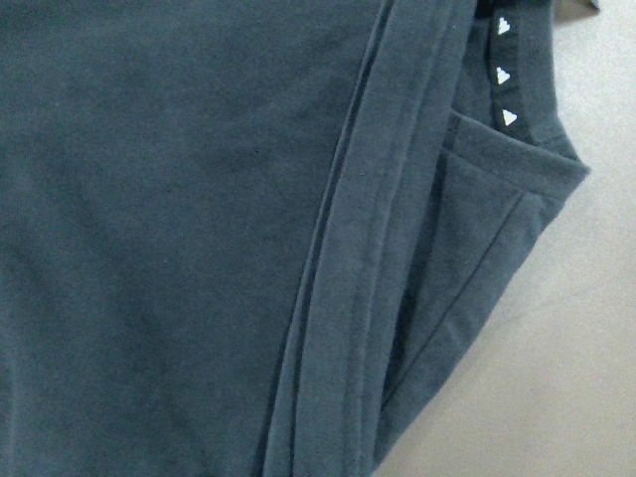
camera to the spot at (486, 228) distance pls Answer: 16.3 centimeters
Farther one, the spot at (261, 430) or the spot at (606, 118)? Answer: the spot at (606, 118)
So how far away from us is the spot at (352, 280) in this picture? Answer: 16.1 centimeters
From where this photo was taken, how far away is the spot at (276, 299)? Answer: 16.2 centimeters
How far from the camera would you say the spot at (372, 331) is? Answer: 15.7 centimeters
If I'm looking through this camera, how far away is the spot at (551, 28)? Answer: 18.0 centimeters
